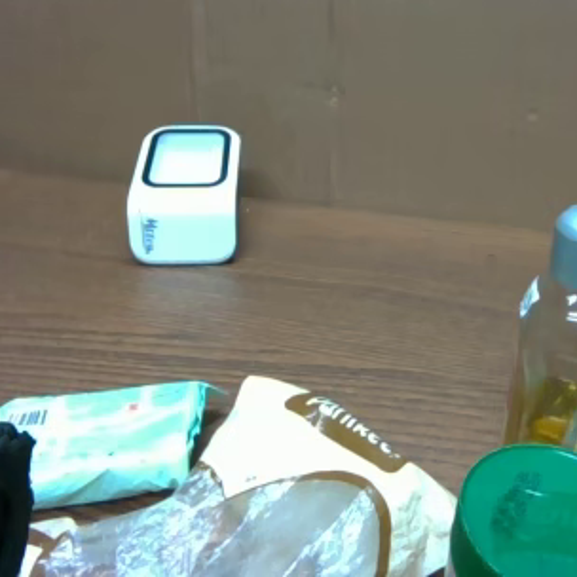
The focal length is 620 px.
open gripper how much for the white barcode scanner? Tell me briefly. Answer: I'd put it at 8.8 cm.
